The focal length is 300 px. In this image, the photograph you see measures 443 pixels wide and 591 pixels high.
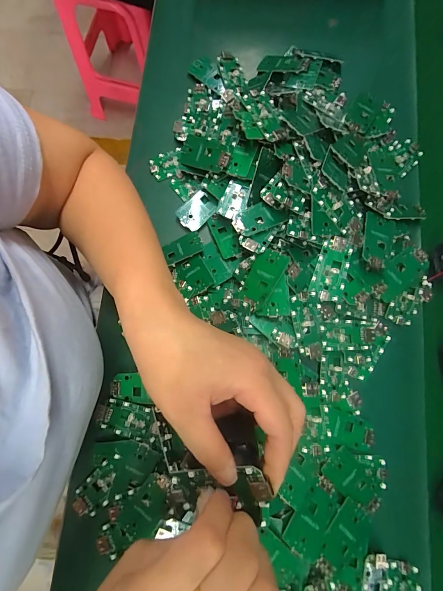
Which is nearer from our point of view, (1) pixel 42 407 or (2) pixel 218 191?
(1) pixel 42 407

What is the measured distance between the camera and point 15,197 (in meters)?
0.185

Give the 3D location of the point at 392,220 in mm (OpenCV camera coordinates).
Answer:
(181, -80, 314)

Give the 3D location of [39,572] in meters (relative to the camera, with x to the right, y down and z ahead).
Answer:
(-0.246, 0.375, 0.403)

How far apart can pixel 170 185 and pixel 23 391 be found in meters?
0.265

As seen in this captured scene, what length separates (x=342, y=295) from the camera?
0.955ft

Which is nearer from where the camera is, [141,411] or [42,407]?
[42,407]

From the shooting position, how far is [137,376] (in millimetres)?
300

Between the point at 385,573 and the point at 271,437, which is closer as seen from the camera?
the point at 271,437

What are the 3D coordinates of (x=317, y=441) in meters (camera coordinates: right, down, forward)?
(0.090, 0.138, 0.280)

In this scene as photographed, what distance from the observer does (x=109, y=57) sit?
1344 mm

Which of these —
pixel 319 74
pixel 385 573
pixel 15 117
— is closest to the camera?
pixel 15 117

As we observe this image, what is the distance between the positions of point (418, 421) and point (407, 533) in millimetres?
104

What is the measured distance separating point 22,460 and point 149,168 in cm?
31.1

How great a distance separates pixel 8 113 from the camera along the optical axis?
0.179m

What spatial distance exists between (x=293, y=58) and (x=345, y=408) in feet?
1.357

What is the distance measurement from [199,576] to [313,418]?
0.181 meters

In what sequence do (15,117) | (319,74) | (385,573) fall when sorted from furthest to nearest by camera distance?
(319,74) > (385,573) > (15,117)

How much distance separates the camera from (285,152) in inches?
12.20

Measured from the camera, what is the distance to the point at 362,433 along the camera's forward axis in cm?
29.3

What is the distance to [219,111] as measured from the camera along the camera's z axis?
335 mm

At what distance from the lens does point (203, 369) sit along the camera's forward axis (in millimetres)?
156

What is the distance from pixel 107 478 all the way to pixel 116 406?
0.213 ft
